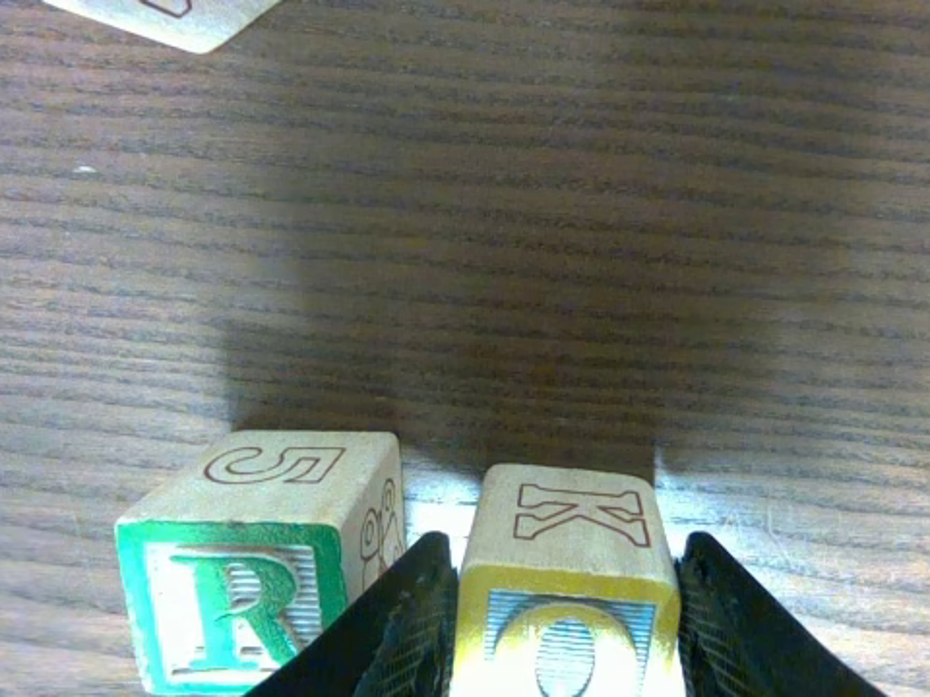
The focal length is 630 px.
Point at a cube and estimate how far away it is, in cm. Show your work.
Pixel: (568, 587)
Edges: (462, 580), (677, 580)
Size in pixels = 677 - 462 = 215 px
Real size ≈ 2.7 cm
Distance from the camera = focal length × real size / size in pixels = 630 × 2.7 / 215 = 7.9 cm
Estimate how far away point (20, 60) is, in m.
0.094
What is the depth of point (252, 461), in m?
0.096
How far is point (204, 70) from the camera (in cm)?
9.4
